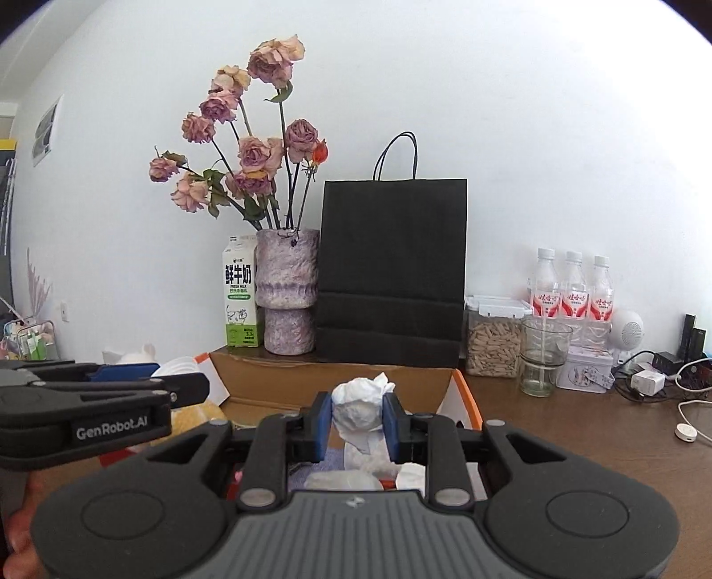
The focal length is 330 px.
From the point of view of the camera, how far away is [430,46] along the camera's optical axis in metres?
0.515

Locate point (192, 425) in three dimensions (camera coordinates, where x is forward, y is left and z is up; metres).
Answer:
(0.261, 0.147, -0.093)

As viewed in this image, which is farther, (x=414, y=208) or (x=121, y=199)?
(x=121, y=199)

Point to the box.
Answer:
[337, 378]

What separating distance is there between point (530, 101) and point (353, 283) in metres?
0.526

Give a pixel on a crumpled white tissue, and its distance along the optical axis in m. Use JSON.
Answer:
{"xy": [361, 408], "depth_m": 0.135}

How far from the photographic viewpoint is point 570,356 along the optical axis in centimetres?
46.1

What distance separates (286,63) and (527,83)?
1.597 feet

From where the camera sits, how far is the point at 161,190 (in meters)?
0.786

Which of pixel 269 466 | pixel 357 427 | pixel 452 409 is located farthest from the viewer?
pixel 452 409

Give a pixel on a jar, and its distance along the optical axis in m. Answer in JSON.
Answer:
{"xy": [494, 339], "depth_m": 0.518}

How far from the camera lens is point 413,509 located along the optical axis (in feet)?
0.174

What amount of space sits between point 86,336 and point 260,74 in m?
1.297

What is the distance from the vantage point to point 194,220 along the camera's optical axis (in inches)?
30.32

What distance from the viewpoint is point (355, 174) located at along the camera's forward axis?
628 millimetres

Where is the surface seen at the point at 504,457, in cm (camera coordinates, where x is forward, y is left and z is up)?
(7.0, -3.6, -3.3)

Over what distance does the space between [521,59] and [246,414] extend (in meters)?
0.836

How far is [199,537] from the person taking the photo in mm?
42

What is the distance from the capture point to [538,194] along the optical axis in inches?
21.08

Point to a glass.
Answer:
(544,356)

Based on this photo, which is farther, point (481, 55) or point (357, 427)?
point (481, 55)
